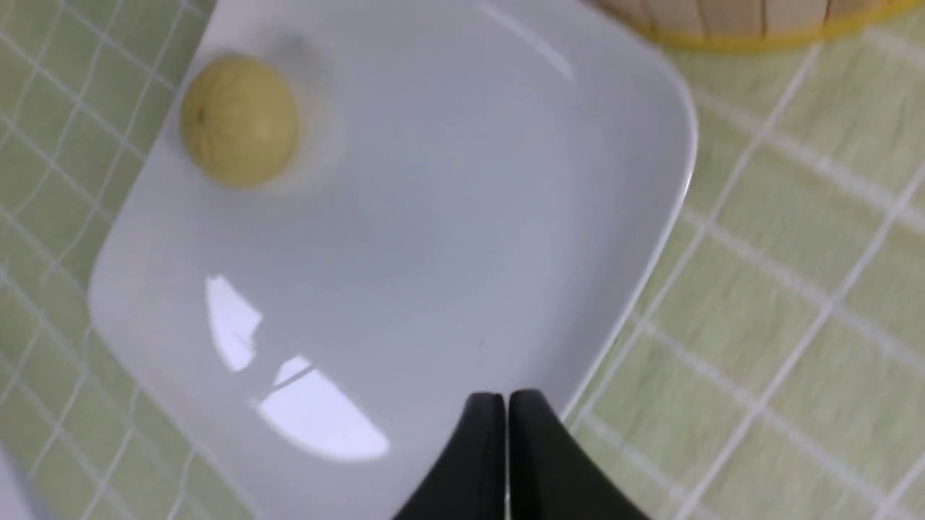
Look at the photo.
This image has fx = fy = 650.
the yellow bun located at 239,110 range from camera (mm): 284
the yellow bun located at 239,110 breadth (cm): 5.2
